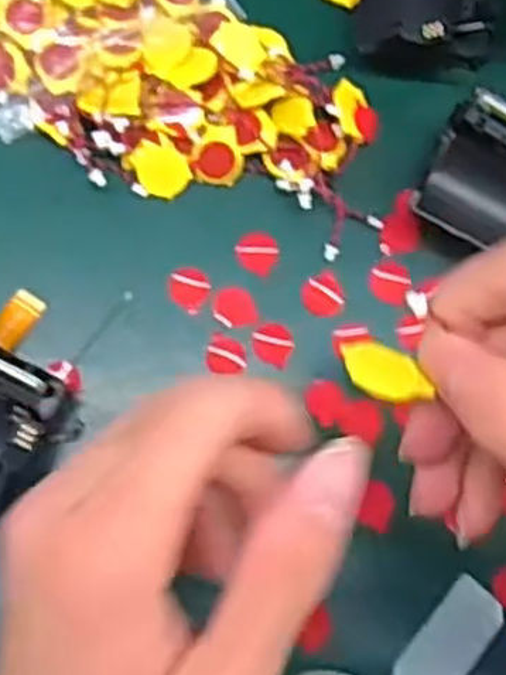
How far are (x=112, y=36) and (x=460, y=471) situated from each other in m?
0.21

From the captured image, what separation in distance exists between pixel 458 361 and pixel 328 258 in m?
0.14

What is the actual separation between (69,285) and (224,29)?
0.400 ft

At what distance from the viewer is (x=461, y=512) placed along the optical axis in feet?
0.92

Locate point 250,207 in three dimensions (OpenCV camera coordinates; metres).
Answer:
(-0.001, -0.052, 0.376)

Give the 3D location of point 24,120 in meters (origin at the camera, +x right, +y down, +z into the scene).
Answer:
(-0.090, -0.085, 0.360)

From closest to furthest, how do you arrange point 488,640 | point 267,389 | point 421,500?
point 267,389 → point 421,500 → point 488,640

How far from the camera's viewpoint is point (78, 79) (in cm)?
35.8

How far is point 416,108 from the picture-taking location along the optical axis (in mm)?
400

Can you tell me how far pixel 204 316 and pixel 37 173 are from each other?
92mm

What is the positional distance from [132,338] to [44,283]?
0.04m

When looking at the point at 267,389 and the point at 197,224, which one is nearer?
the point at 267,389

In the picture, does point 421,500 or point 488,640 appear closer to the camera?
point 421,500

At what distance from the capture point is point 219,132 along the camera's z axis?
36.9 centimetres

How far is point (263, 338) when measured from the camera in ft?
1.21

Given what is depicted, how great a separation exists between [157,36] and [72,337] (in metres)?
0.13

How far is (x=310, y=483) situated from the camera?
0.22 meters

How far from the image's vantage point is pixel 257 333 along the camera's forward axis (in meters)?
0.37

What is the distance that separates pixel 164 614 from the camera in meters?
0.21

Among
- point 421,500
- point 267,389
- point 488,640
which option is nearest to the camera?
point 267,389

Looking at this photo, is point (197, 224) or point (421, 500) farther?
point (197, 224)

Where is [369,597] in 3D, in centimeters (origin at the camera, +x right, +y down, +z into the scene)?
(4.2, 9.4, 36.1)

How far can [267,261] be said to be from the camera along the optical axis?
0.37 metres
